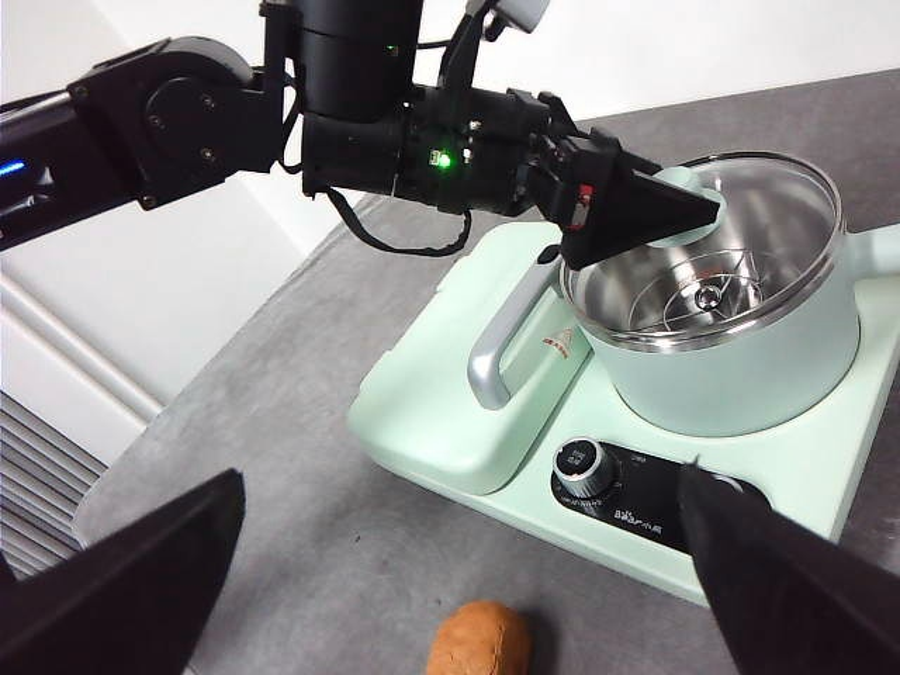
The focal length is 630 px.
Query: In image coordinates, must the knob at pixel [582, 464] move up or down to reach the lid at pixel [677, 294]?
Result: up
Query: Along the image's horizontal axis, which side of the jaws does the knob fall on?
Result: right
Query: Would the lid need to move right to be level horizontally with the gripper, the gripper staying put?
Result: no
